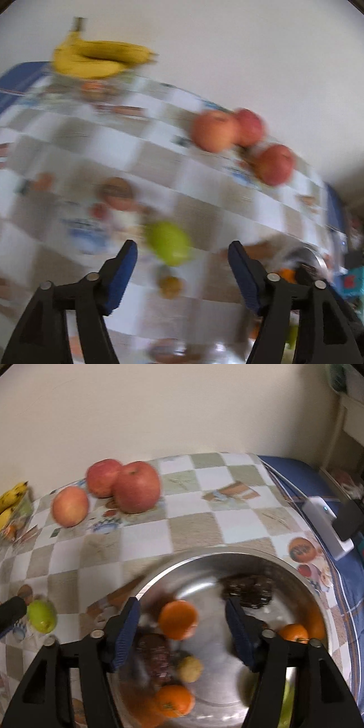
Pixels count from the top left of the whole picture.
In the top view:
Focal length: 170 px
Relative to the camera, the green fruit at (168, 242) sits at a depth of 16 cm.
The Euclidean distance from the small brown fruit at (170, 283) to the green fruit at (168, 242) measures 5 cm.
The small brown fruit at (170, 283) lies at roughly 16 cm from the camera.
From the lens, the surface at (168, 323) is about 14 cm away.
